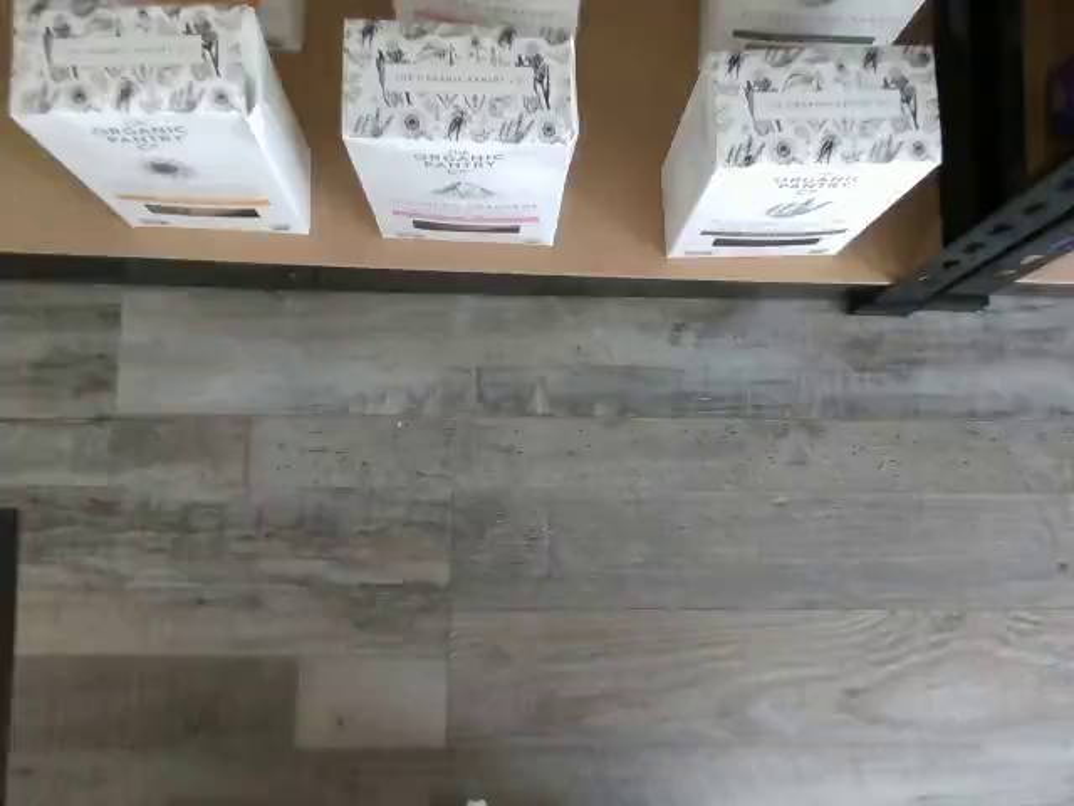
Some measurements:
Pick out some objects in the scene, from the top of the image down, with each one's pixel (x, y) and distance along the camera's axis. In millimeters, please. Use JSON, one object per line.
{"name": "white cardboard box", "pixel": [178, 115], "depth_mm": 524}
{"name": "white cardboard box", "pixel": [465, 133], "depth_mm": 528}
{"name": "white cardboard box", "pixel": [774, 151], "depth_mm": 534}
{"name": "black metal shelf", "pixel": [1002, 224], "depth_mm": 594}

